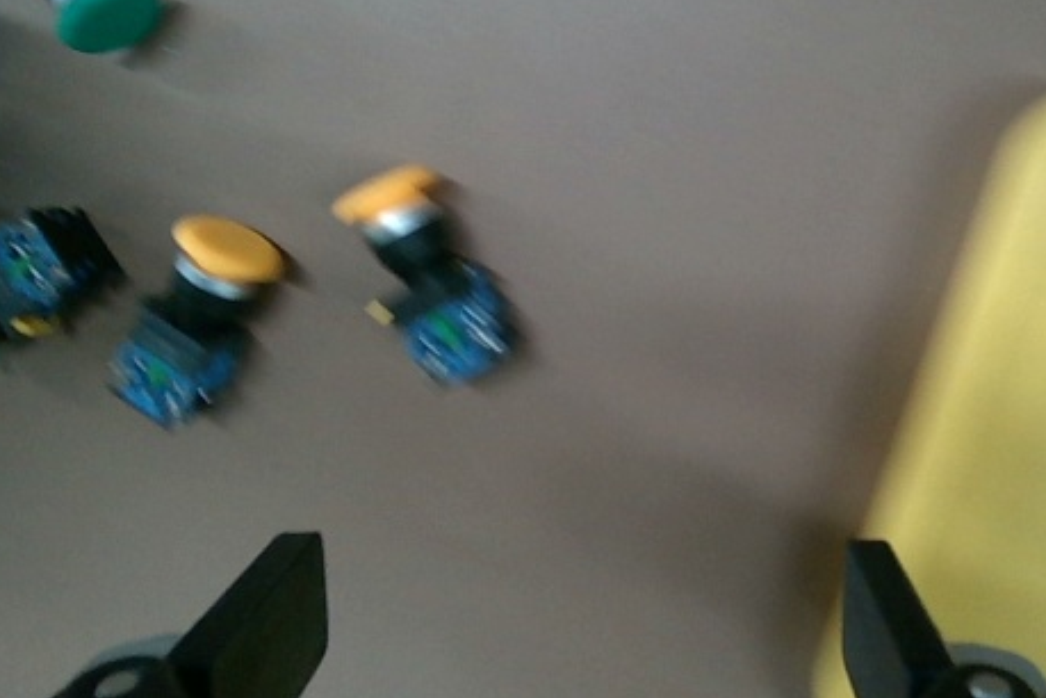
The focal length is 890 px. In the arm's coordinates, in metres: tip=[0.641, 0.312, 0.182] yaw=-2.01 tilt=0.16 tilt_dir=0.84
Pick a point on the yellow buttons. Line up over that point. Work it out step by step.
Yellow buttons: pixel (201, 313)
Going straight down, the gripper lands at: (689, 357)
Offset right in the picture ≈ -0.185 m
Offset up in the picture ≈ 0.019 m
Picture right, in the arm's axes = (cos(yaw), sin(yaw)) = (cos(-2.01), sin(-2.01)) = (-0.425, -0.905)
Picture up, in the arm's axes = (-sin(yaw), cos(yaw)) = (0.905, -0.425)
Move = offset right · picture right + offset up · picture up = -0.185 · (-0.425, -0.905) + 0.019 · (0.905, -0.425) = (0.096, 0.159) m
Goal = tip + move = (0.641, 0.312) + (0.096, 0.159) = (0.737, 0.471) m
Length of the move = √(0.096² + 0.159²) = 0.186 m
Already lined up (within 0.02 m)? 0.186 ≥ 0.02, so no
